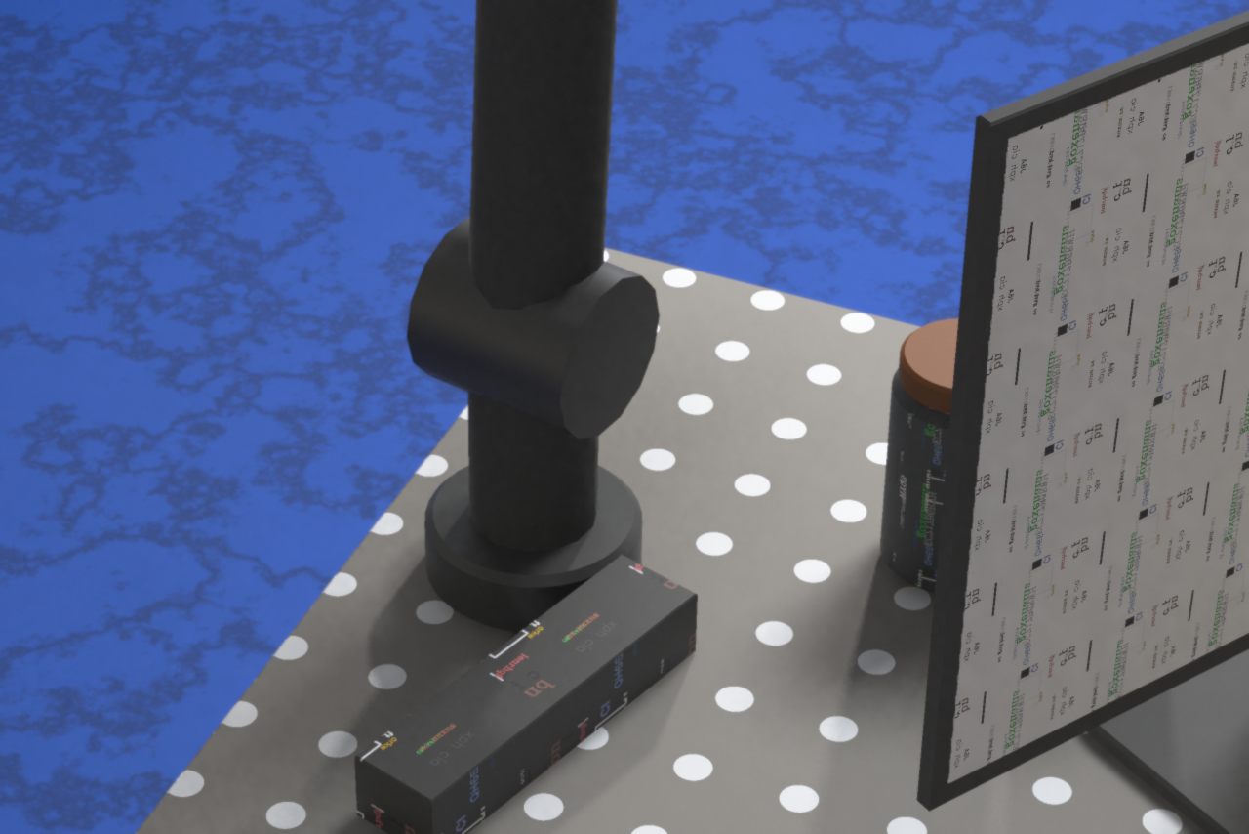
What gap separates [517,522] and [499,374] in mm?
93

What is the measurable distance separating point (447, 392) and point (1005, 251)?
5.578ft

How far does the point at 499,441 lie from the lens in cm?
164.9

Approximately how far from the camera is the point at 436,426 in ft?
9.655

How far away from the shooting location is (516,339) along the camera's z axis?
1601 millimetres

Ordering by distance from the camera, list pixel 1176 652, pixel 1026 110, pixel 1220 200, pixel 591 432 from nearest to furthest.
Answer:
pixel 1026 110
pixel 1220 200
pixel 1176 652
pixel 591 432

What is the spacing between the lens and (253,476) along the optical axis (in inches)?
113.61

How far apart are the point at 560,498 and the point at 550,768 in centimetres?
13.2

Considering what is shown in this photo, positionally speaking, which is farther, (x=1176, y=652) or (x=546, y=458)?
(x=546, y=458)

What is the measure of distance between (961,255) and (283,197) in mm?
610

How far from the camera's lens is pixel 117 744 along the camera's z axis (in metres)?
2.626

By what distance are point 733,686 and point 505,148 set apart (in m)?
0.281

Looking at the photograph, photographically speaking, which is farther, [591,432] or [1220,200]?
[591,432]

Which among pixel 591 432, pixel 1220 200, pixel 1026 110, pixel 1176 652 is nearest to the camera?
pixel 1026 110

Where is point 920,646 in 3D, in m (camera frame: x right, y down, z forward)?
(0.140, 0.108, 1.685)

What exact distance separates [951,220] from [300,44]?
671 mm

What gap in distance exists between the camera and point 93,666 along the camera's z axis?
2.695 metres

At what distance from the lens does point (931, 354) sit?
1.664 metres

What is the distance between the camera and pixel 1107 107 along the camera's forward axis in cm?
129.9

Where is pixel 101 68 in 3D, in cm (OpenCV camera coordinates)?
(-49.5, -33.0, 338.6)

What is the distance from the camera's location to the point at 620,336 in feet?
5.325

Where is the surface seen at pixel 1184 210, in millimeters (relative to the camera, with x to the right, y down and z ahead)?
(213, -78, 1358)
